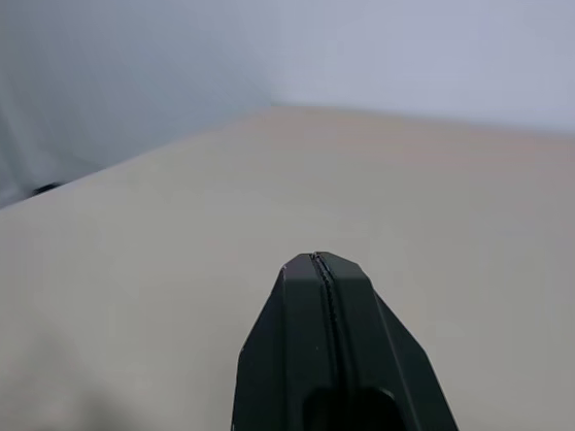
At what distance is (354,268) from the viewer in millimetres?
82

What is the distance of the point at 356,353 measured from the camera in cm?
6.3

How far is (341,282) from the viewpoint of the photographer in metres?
0.074

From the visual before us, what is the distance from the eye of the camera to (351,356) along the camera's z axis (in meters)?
0.062

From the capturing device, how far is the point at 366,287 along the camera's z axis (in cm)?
7.4

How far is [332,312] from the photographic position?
2.74 inches

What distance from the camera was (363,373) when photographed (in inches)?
2.37

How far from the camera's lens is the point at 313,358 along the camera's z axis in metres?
0.062

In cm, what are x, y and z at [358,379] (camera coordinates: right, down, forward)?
(1.1, 2.5, 6.0)

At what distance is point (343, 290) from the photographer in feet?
0.239
